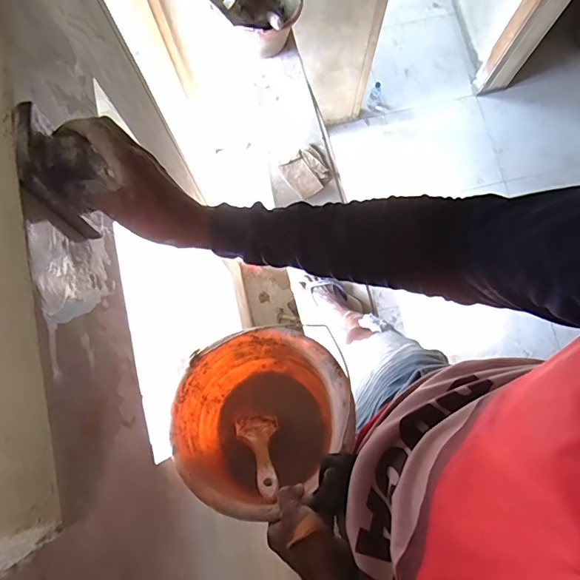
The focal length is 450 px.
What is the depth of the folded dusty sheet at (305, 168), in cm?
153.9
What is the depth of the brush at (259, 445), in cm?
62.2
